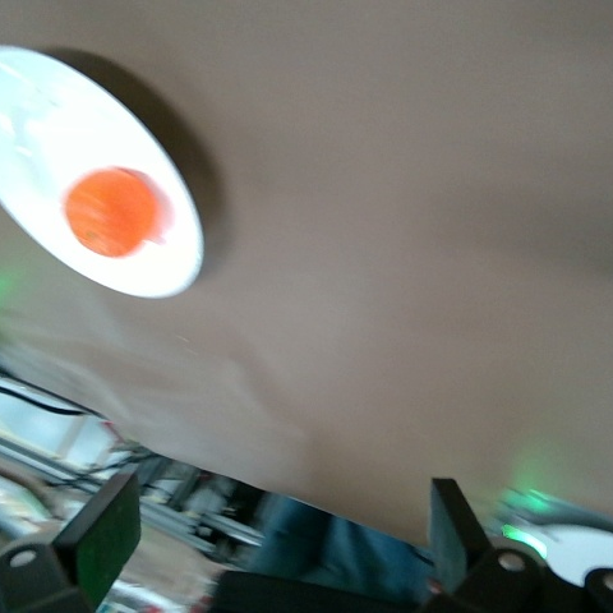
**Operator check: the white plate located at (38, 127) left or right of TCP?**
Left.

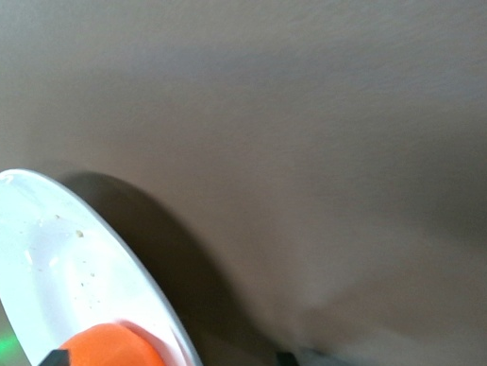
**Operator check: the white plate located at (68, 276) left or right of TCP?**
Left.

